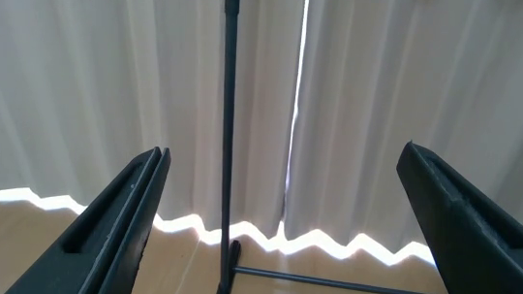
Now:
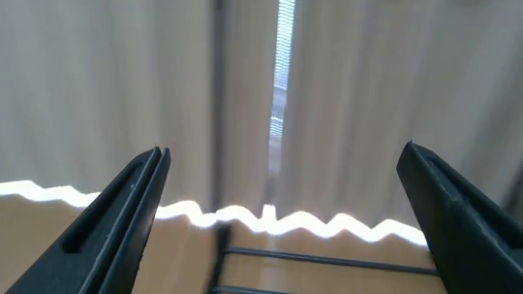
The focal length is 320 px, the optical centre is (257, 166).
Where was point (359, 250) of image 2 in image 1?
[377, 274]
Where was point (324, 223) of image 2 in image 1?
[343, 245]
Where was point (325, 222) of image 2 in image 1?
[344, 244]
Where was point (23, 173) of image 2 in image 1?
[27, 178]
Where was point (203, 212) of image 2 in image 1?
[210, 228]
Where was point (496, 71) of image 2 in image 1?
out of view
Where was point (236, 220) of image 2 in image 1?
[246, 237]
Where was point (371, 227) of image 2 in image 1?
[394, 251]
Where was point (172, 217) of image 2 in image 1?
[179, 231]
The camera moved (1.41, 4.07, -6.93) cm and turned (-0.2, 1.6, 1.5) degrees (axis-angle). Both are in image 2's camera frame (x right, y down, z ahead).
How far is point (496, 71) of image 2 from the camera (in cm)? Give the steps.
In image 1: out of view, so can't triangulate
Estimated depth ≈ 85.5 cm
